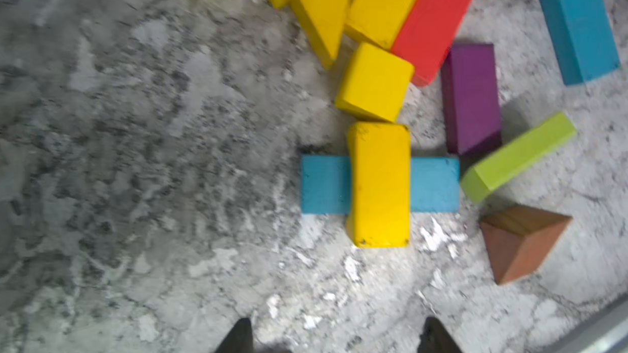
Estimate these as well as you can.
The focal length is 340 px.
Tell me how wide the yellow bar near (379, 151) is. Use millimeters.

~29 mm

the depth at the yellow bar near (379, 151), in millimeters?

~165 mm

